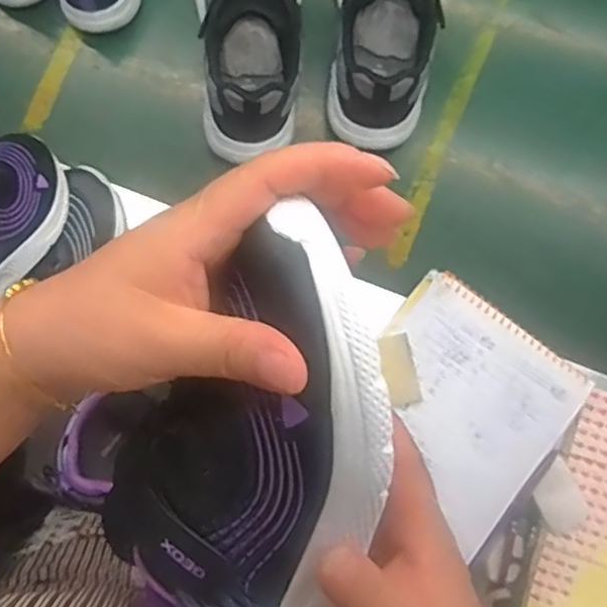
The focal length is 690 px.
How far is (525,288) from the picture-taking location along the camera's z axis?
69.2cm

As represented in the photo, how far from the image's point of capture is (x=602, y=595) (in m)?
0.568

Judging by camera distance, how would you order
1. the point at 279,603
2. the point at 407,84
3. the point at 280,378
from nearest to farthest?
the point at 280,378 < the point at 279,603 < the point at 407,84

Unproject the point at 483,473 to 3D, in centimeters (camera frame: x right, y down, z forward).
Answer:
(13.7, 13.1, 57.0)

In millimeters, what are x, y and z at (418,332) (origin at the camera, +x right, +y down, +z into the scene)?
(90, 23, 577)

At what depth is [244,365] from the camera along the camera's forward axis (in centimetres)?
21.6

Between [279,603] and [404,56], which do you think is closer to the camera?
[279,603]

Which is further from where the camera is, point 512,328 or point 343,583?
point 512,328

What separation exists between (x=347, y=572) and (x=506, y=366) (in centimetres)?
36.2

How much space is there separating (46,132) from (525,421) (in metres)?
0.473

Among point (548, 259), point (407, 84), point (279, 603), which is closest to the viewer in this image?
point (279, 603)

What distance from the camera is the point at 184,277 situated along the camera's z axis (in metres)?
0.225

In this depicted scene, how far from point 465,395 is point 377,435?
369mm

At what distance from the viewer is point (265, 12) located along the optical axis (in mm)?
530

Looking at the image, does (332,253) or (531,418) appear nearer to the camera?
(332,253)

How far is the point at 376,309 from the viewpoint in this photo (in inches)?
23.05

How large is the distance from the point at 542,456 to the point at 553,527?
0.055 m

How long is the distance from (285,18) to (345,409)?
0.406 metres

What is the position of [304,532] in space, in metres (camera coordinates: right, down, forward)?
(-0.001, 0.080, 0.251)

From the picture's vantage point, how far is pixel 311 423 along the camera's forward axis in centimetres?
22.8

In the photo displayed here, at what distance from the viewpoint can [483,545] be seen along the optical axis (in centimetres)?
56.7

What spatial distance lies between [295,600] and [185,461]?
7.3cm

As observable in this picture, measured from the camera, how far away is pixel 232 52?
0.550 m
